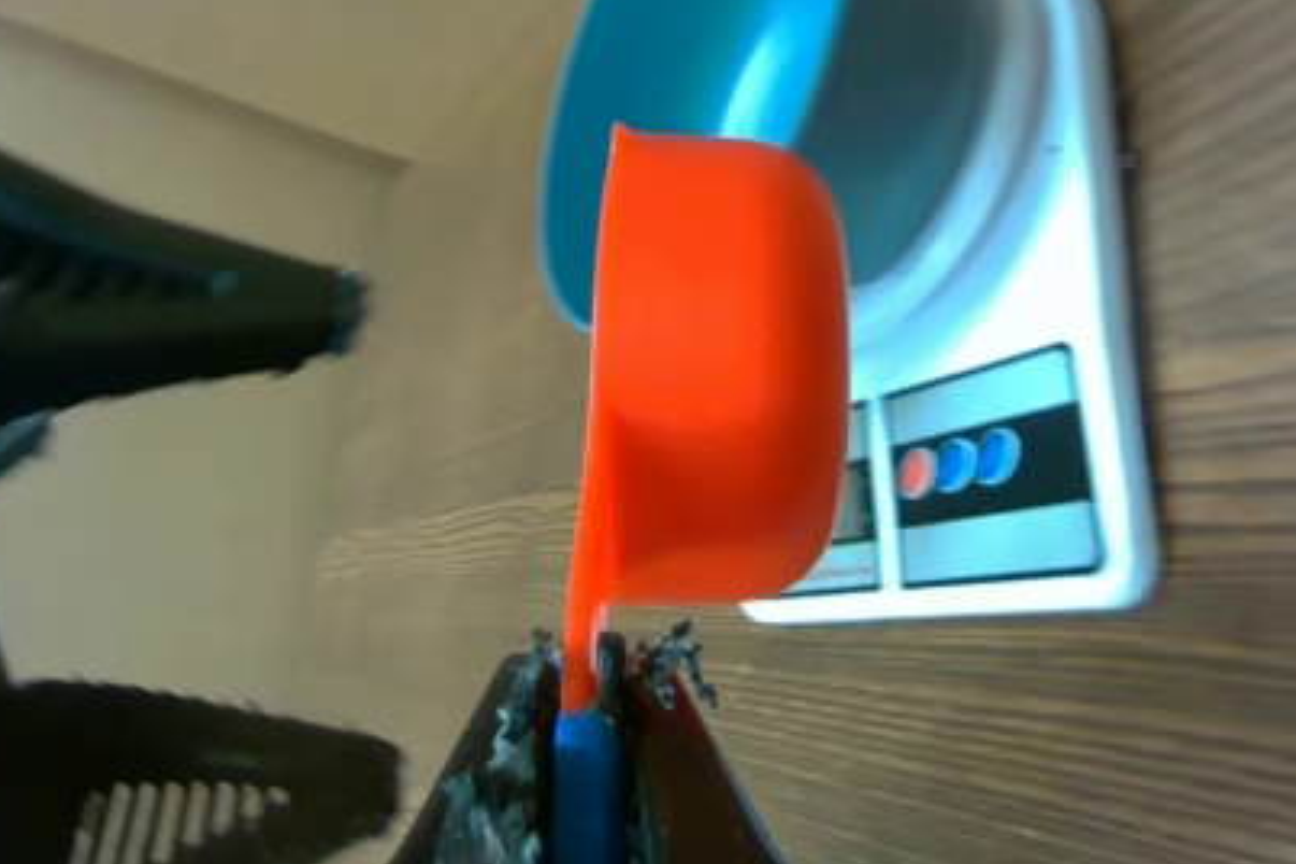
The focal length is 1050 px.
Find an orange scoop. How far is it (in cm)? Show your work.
Position in the image: (714, 449)
Opposite edges: (592, 417), (843, 439)
Size in pixels = sqrt((843 - 592)^2 + (439 - 417)^2) = 252 px
True size: about 2.7 cm
Depth = focal length * true size / size in pixels = 1050 * 2.7 / 252 = 11.2 cm
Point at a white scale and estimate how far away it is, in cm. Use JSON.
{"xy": [994, 523], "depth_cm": 26.7}
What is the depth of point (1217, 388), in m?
0.241
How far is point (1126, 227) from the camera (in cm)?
27.4
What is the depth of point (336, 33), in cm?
82.7
